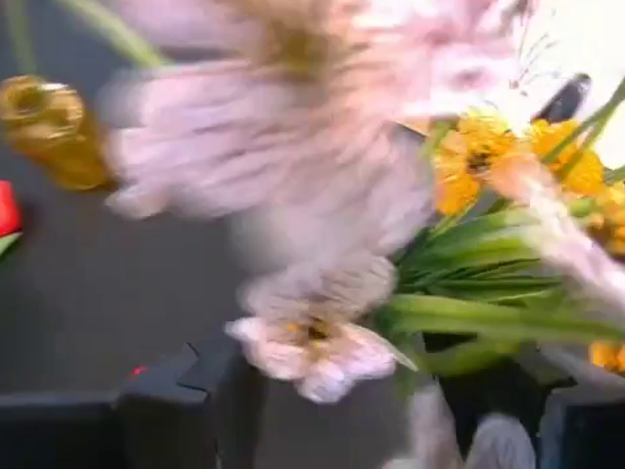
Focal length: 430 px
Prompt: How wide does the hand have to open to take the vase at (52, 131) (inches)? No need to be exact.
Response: roughly 2 in

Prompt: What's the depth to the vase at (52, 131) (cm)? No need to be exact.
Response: roughly 31 cm

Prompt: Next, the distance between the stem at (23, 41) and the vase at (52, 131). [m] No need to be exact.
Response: roughly 0.18 m

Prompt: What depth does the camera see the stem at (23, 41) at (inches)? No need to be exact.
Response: roughly 17 in

